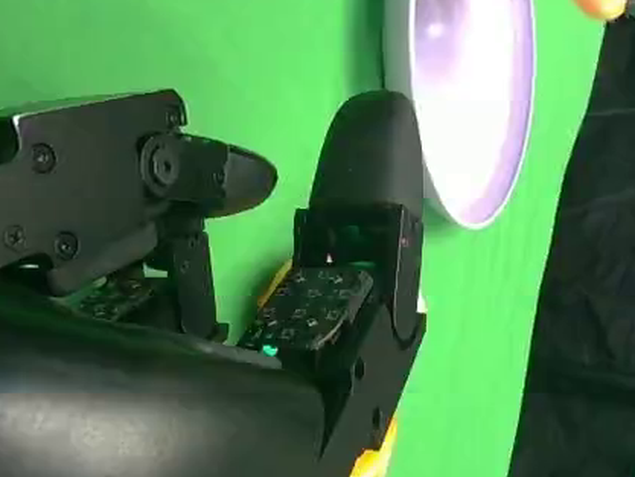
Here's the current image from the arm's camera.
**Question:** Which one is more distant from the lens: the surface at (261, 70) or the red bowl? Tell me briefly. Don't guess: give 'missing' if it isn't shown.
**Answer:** missing

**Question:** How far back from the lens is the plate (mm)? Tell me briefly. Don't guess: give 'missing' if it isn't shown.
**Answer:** Around 342mm.

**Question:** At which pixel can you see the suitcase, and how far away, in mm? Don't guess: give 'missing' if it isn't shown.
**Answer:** missing

